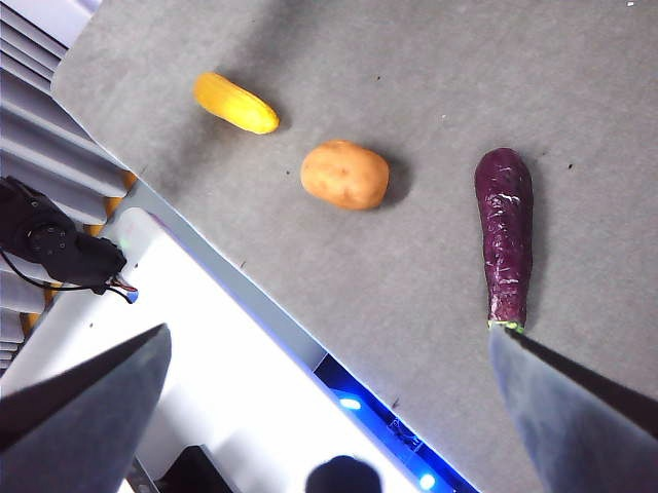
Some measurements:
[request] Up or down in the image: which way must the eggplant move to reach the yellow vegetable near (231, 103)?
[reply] Up.
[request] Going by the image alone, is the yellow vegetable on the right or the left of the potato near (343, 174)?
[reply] Left.
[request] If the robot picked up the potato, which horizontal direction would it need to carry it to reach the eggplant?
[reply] Right.
